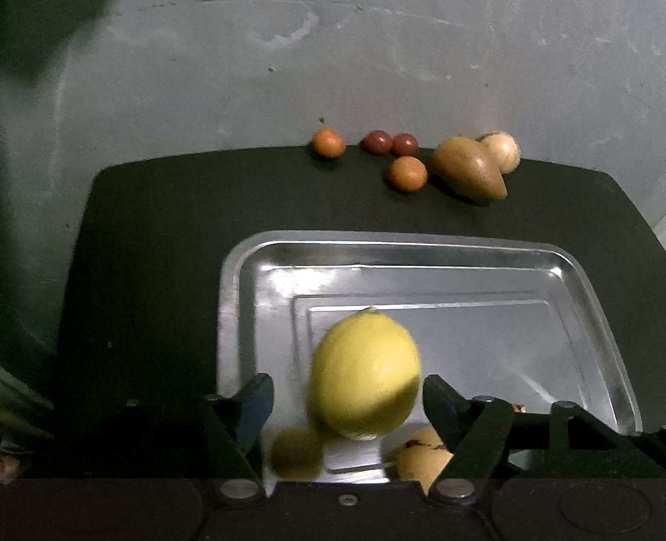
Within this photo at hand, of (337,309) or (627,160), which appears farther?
(627,160)

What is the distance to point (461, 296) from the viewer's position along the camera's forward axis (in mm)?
254

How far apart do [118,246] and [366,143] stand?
226 mm

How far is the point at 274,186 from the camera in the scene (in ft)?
0.93

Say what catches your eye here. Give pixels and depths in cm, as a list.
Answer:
- yellow lemon (363, 373): 13.2 cm
- steel tray (393, 245): 25.0 cm

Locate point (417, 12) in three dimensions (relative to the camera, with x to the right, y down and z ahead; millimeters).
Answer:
(65, -209, 239)

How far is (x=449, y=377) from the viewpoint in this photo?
0.706ft

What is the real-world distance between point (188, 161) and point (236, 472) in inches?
10.93

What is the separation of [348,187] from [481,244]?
0.12 metres

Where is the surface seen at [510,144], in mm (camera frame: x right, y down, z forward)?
(179, -132, 334)

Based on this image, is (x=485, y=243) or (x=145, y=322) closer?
(x=145, y=322)

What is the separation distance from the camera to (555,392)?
22.0 cm

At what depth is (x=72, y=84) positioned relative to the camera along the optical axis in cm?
19.3

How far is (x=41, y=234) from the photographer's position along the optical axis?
0.28 metres

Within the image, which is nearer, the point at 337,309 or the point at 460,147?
the point at 337,309

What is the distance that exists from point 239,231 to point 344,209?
0.267ft

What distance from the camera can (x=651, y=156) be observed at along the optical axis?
0.49 m

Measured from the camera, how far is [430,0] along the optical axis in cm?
23.1
